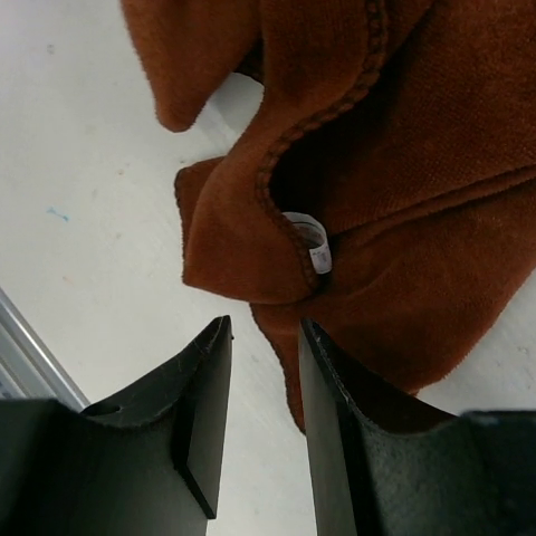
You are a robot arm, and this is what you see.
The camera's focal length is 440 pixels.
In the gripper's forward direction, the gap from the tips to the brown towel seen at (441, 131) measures 2.0 cm.
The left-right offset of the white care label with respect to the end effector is 1.6 cm to the right.
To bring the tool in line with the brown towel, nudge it right.
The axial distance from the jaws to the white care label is 2.1 cm.
